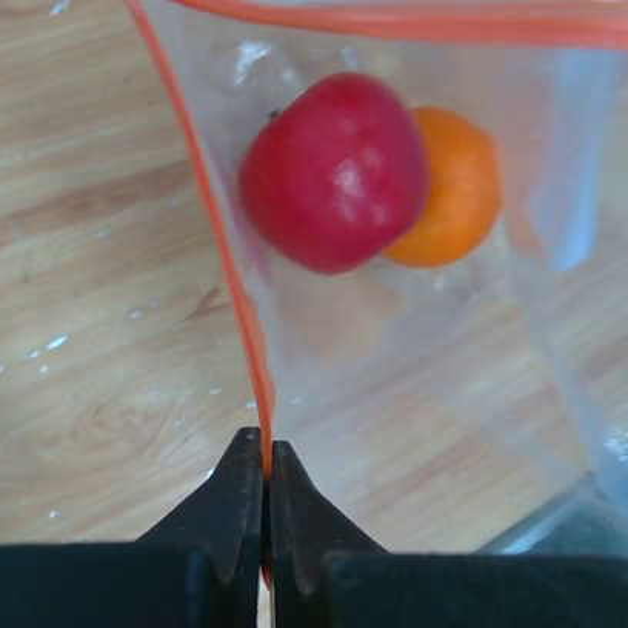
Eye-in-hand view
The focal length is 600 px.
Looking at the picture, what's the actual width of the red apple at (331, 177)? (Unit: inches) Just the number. 3.1
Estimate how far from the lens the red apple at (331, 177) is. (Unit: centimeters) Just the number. 23.5
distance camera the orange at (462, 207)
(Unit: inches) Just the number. 10.9
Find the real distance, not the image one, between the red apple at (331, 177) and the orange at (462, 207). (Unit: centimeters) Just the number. 7.8
